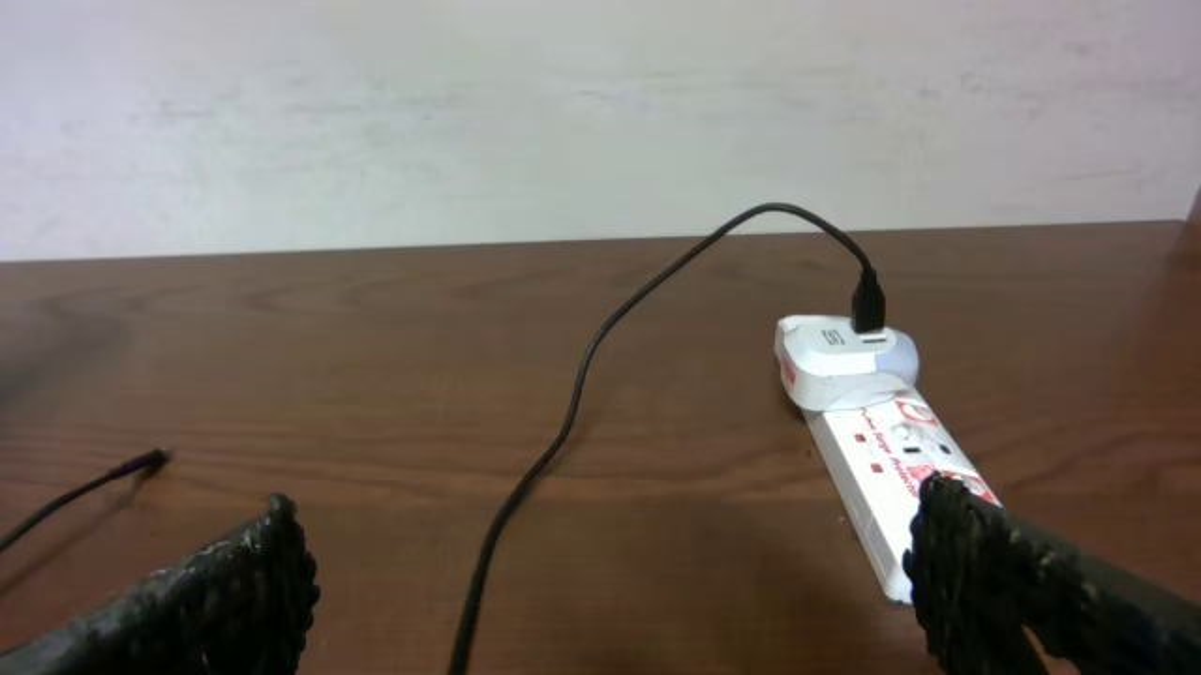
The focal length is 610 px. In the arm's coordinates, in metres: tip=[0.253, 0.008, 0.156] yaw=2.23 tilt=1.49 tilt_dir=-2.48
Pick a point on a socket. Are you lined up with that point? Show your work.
Socket: pixel (882, 450)
Going straight down, the gripper lands: below the image
Error right in the image ≈ 0.137 m
Error up in the image ≈ 0.171 m
Image right, in the arm's axes = (cos(yaw), sin(yaw)) = (cos(2.23), sin(2.23)) = (-0.612, 0.790)
Image up, in the arm's axes = (-sin(yaw), cos(yaw)) = (-0.790, -0.612)
Move = error right × image right + error up × image up = 0.137 × (-0.612, 0.790) + 0.171 × (-0.790, -0.612) = (-0.219, 0.004) m
Goal = tip + move = (0.253, 0.008) + (-0.219, 0.004) = (0.034, 0.012) m
Distance to move = √((-0.219)² + 0.004²) = 0.219 m
Lined up (within 0.02 m)? 0.219 ≥ 0.02, so no
